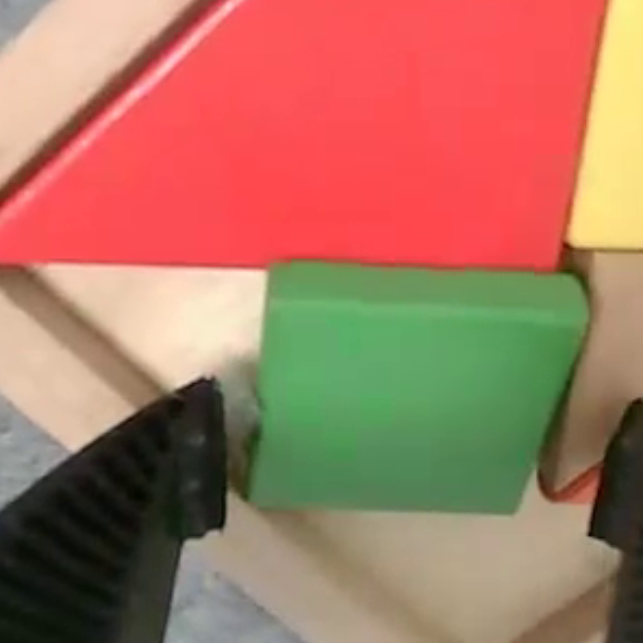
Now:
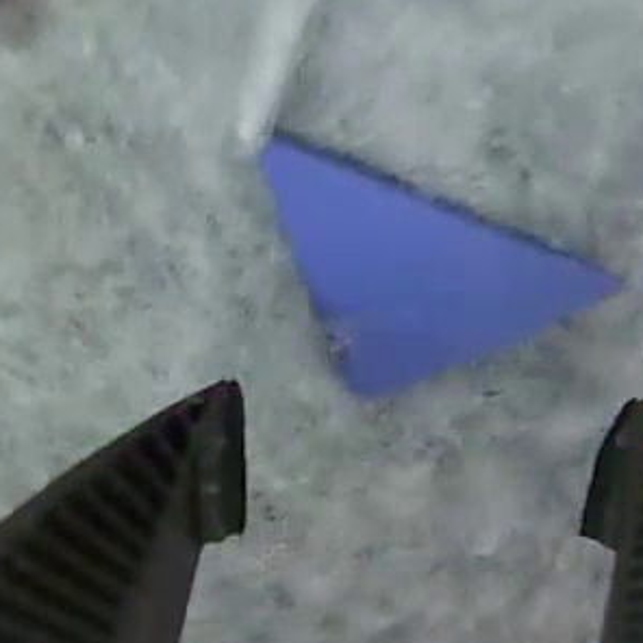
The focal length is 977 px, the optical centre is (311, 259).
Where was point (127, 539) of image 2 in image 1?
on the gripper
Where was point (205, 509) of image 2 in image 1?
on the gripper
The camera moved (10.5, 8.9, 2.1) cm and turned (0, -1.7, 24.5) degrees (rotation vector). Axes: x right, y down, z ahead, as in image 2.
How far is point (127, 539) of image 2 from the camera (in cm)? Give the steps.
Same point in image 1: it moves with the camera, so can't triangulate
Depth by eye ~ 10.2 cm
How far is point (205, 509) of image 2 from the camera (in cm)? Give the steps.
Same point in image 1: it moves with the camera, so can't triangulate
Depth by eye ~ 11.9 cm
